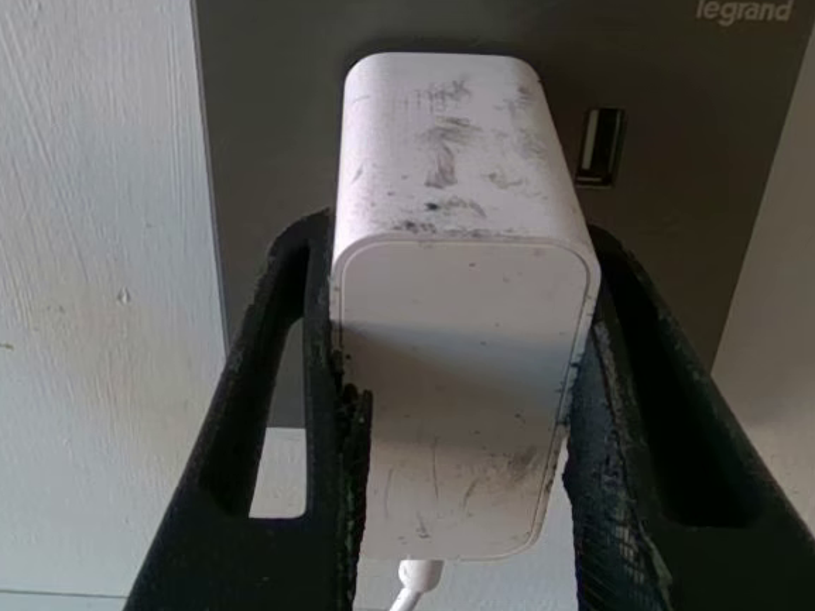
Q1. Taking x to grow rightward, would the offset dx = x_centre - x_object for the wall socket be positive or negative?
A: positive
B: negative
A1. A

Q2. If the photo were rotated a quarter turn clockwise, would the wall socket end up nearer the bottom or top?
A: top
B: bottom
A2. A

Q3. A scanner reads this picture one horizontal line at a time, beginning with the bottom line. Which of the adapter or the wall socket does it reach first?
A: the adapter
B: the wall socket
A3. A

